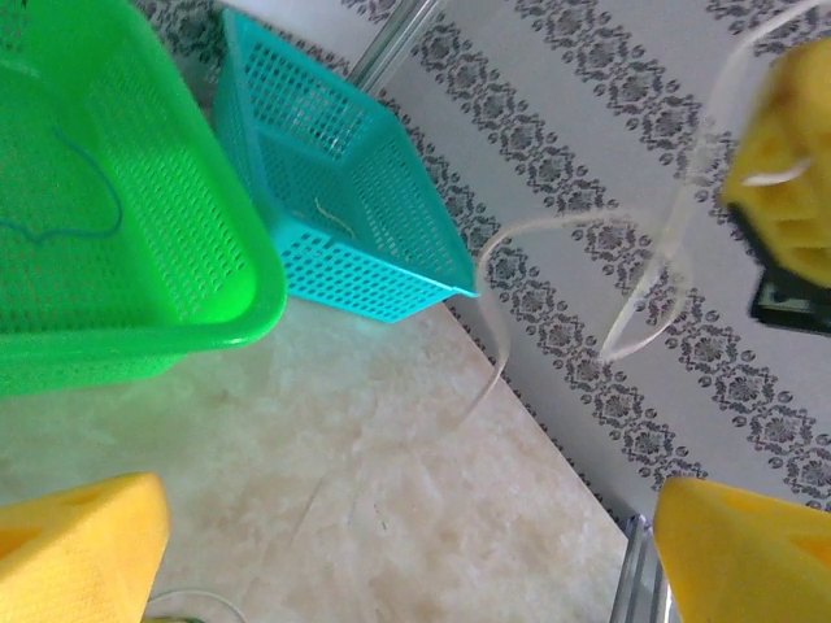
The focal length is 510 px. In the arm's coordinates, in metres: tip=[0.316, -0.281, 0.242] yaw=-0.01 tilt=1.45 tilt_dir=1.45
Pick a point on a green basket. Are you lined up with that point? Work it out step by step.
Green basket: pixel (139, 258)
Spot straight below the gripper: below the image
Offset right in the image ≈ -0.088 m
Offset up in the image ≈ 0.274 m
Image right, in the arm's axes = (cos(yaw), sin(yaw)) = (cos(-0.01), sin(-0.01)) = (1.000, -0.010)
Image up, in the arm's axes = (-sin(yaw), cos(yaw)) = (0.010, 1.000)
Move = offset right * image right + offset up * image up = -0.088 * (1.000, -0.010) + 0.274 * (0.010, 1.000) = (-0.085, 0.275) m
New position = tip + move = (0.316, -0.281) + (-0.085, 0.275) = (0.231, -0.006) m
Length of the move = sqrt((-0.085)^2 + 0.275^2) = 0.288 m
Lined up (within 0.02 m)? 0.288 >= 0.02, so no
